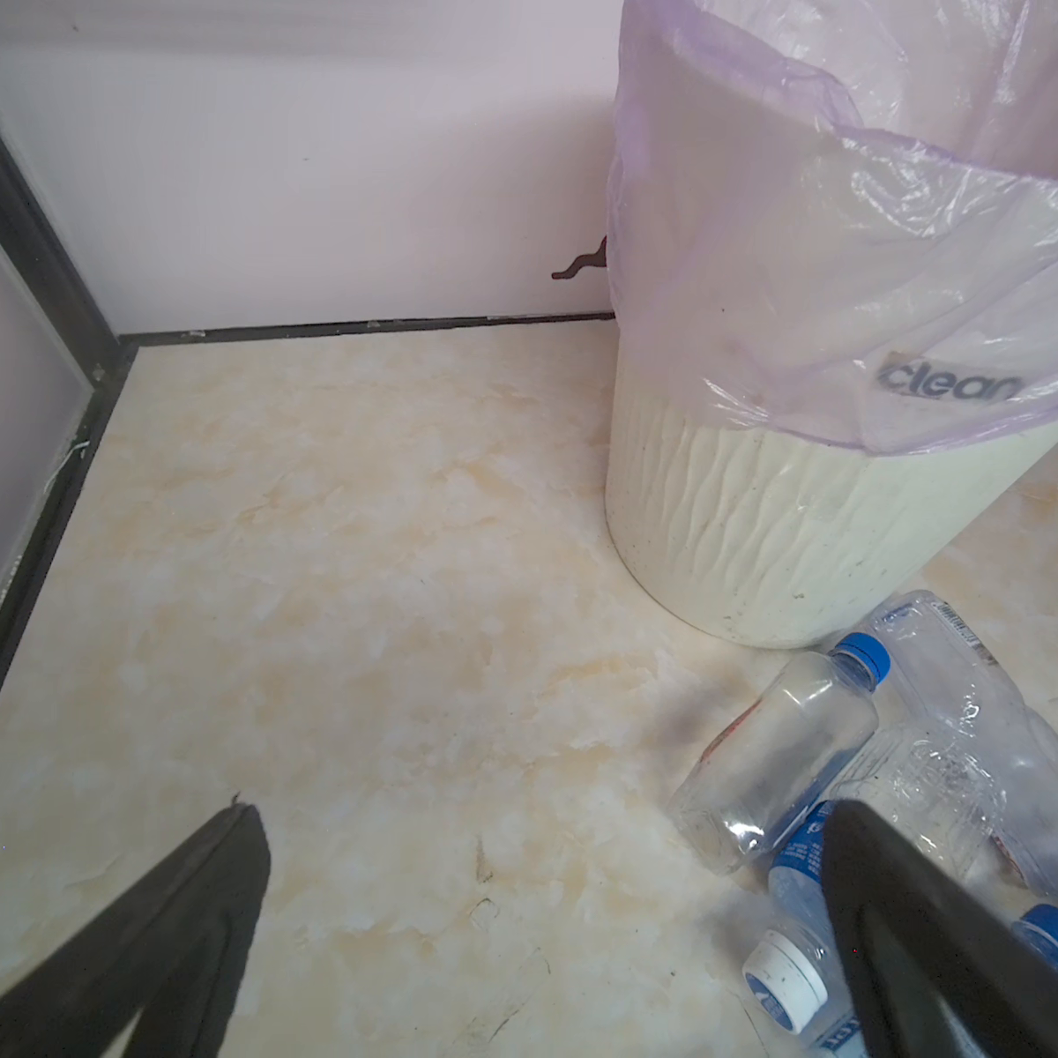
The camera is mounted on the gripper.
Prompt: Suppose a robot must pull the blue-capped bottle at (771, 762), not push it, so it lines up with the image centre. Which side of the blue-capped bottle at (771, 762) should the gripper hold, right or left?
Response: Left.

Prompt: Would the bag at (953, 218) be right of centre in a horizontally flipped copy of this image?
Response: No.

